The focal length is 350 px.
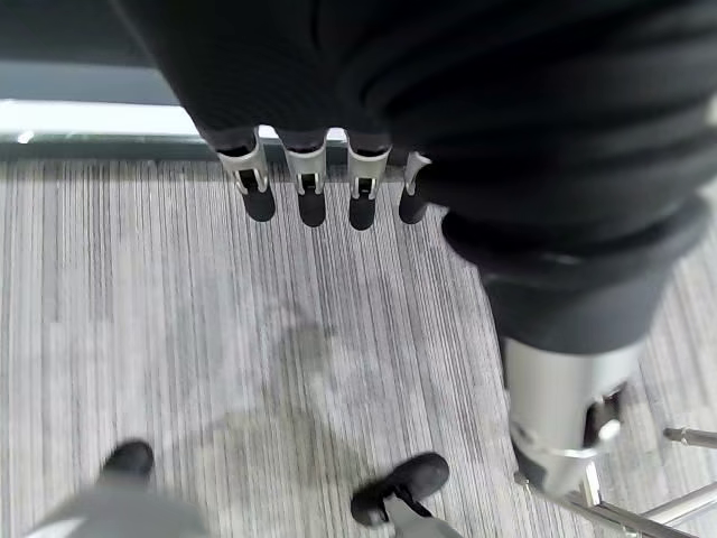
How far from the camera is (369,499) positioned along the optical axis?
1.914ft

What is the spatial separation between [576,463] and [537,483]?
2.3cm

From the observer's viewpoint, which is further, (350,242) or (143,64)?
(350,242)

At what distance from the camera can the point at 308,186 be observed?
17.6 centimetres

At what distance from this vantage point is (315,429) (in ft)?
1.962

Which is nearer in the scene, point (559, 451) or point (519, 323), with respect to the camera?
point (519, 323)

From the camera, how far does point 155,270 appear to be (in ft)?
1.945

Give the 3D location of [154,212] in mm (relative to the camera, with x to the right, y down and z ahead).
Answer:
(-366, -132, 613)

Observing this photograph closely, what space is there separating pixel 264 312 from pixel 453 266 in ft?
1.286

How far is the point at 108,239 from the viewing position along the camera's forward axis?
0.586m

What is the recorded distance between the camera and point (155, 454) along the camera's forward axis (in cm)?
53.7

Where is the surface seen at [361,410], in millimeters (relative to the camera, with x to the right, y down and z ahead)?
(-6, 219, 623)

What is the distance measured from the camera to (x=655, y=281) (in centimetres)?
6.5

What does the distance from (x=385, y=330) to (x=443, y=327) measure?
120mm

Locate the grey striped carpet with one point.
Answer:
(169, 337)

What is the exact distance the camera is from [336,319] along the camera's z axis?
25.54 inches

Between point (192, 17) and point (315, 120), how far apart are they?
3.2 cm

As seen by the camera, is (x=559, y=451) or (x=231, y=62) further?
(x=559, y=451)
